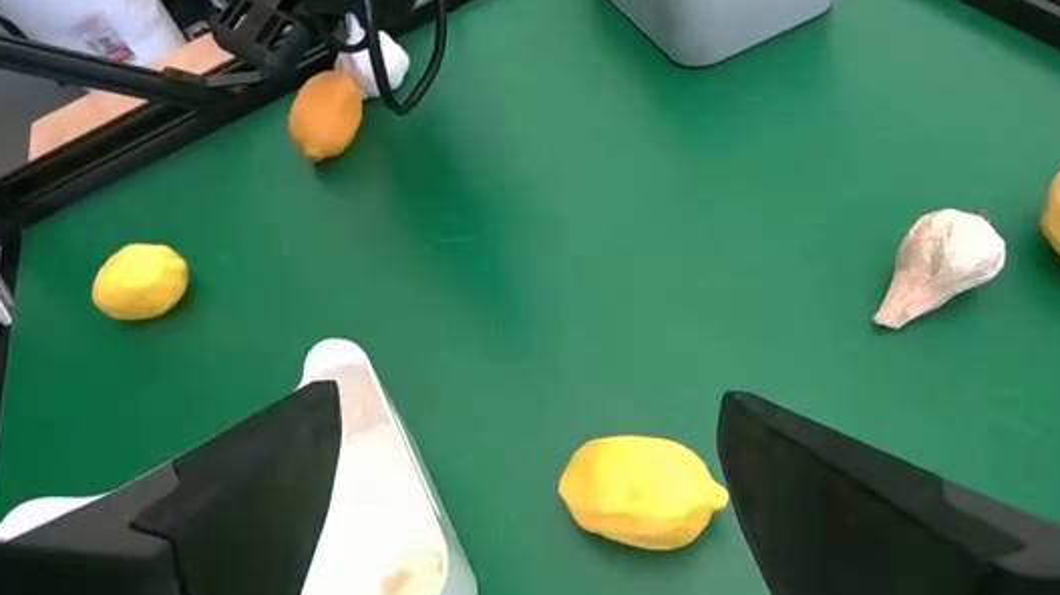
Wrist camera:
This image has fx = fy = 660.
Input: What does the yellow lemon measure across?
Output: roughly 6.5 centimeters
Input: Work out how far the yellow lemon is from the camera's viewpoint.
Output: roughly 27.1 centimeters
